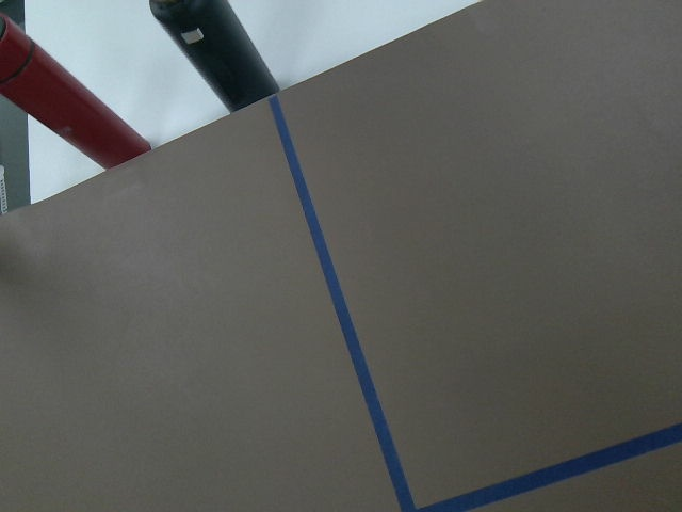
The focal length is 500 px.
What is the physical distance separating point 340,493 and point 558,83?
14.55 inches

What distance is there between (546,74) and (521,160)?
87 millimetres

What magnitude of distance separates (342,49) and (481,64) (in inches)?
7.81

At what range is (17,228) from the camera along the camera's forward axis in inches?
20.65

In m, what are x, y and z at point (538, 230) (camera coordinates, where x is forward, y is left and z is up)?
(0.378, -0.150, 0.021)

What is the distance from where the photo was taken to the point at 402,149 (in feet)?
1.428

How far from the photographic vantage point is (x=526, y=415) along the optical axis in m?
0.337

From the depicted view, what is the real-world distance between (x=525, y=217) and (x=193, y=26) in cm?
35.9

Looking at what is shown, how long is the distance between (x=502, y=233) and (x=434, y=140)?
104mm

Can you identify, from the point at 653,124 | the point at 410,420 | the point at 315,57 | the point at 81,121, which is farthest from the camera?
the point at 315,57

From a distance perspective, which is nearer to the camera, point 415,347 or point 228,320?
point 415,347

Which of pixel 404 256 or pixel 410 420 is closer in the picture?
pixel 410 420

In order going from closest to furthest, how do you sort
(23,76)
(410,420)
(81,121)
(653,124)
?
(410,420)
(653,124)
(23,76)
(81,121)

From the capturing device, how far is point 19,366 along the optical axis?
1.517 feet

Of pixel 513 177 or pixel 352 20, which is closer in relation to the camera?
pixel 513 177

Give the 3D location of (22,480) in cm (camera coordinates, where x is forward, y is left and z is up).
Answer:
(42.0, 27.2, -18.9)

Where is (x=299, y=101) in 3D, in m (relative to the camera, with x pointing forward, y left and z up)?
(0.484, 0.041, 0.153)

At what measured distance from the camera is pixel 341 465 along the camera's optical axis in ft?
1.172

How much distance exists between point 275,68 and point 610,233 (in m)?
0.423

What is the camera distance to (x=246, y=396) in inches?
15.51

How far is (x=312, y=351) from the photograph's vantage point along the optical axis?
0.392 metres

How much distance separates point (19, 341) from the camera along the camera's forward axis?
0.473 meters

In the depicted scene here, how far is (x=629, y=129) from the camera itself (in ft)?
1.272
